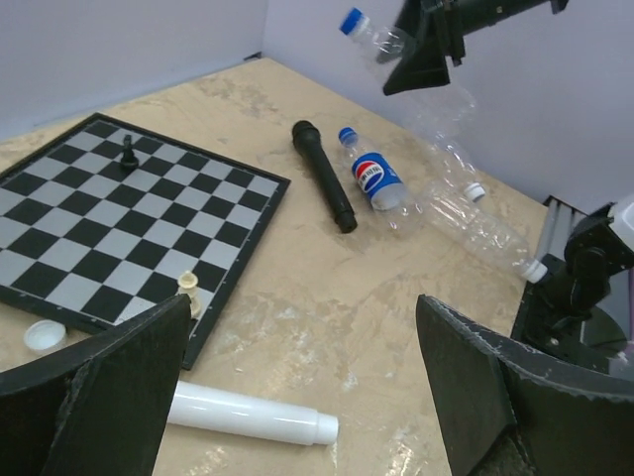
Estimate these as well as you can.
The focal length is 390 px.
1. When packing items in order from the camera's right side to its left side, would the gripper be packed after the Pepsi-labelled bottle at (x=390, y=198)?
Yes
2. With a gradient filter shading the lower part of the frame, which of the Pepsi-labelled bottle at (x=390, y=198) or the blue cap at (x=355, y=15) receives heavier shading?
The Pepsi-labelled bottle
